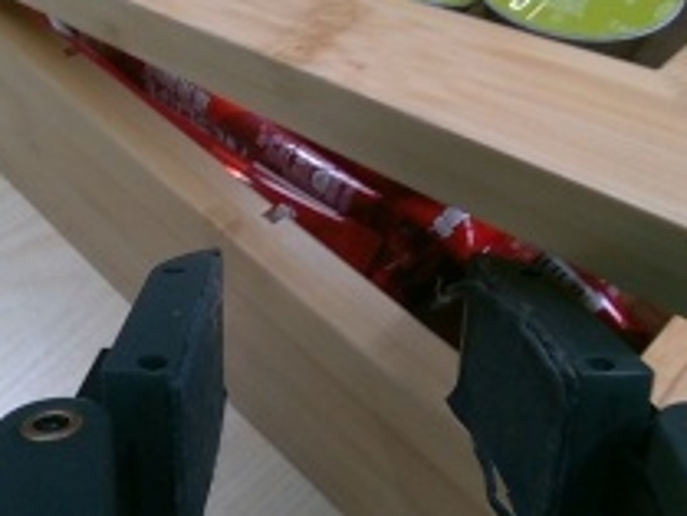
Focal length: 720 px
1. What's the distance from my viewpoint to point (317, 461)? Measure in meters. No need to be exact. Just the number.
0.17
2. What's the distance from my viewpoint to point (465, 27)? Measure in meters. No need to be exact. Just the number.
0.10
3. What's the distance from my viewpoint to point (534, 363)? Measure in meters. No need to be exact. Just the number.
0.08
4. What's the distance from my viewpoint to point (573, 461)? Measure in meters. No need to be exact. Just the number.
0.07
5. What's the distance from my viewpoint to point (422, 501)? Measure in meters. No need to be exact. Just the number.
0.14
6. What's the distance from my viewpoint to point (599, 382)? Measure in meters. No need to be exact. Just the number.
0.07
